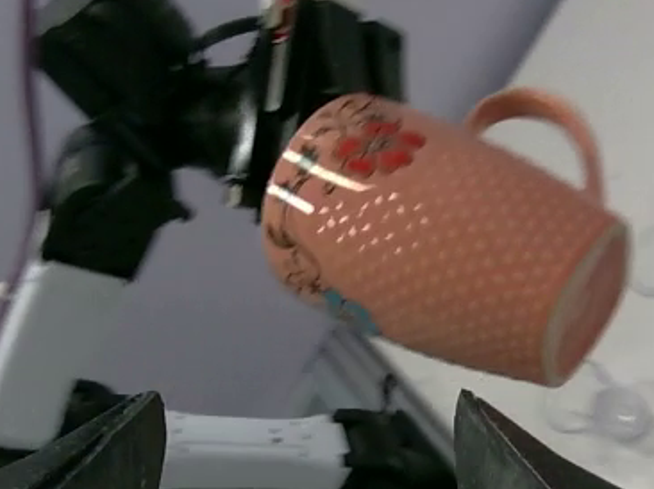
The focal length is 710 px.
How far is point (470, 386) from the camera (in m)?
0.762
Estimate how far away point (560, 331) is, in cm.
20.3
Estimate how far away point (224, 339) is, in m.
0.921
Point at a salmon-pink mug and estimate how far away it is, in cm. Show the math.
Position in the image: (411, 225)
Edge pixels: (278, 164), (628, 264)
Span in pixels = √((628 − 278)² + (264 − 164)²) = 364 px
True span ≈ 11.8 cm
Depth = focal length × true span ÷ span in pixels = 710 × 11.8 ÷ 364 = 23.0 cm
